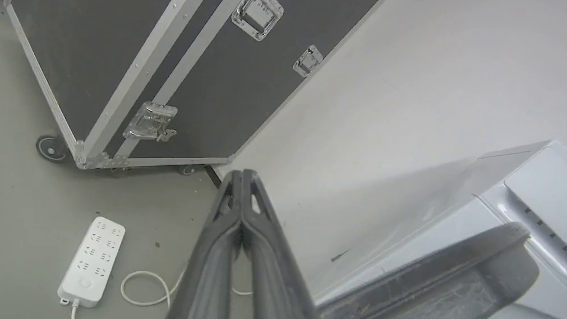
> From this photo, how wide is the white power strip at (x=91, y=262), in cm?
About 9.9 centimetres, judging by the image.
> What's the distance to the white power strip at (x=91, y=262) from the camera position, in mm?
It's 702 millimetres away.
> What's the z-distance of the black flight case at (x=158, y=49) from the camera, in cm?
Depth: 66.6 centimetres.
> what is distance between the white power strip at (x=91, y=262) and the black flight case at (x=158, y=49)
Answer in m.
It comes to 0.570 metres.
